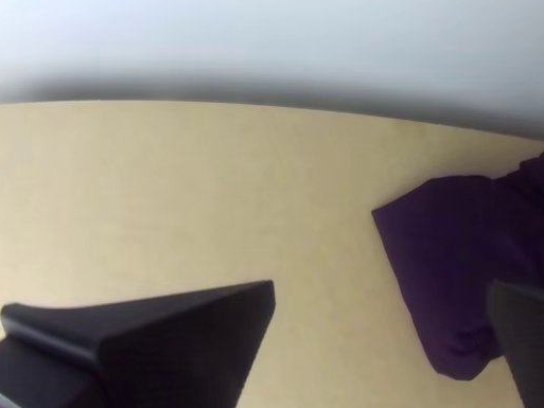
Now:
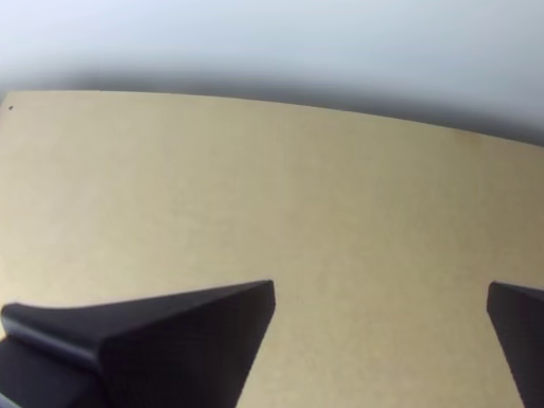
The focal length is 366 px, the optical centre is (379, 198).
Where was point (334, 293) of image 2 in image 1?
hidden
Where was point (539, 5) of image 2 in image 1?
out of view
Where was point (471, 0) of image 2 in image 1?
out of view
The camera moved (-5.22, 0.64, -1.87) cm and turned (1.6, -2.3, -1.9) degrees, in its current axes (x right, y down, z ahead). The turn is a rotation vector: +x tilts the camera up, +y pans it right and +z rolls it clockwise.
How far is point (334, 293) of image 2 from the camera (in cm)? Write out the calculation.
Same point in image 1: hidden, so can't triangulate
Estimated depth: about 29.5 cm
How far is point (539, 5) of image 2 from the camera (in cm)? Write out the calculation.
Same point in image 1: out of view, so can't triangulate
Estimated depth: about 40.9 cm
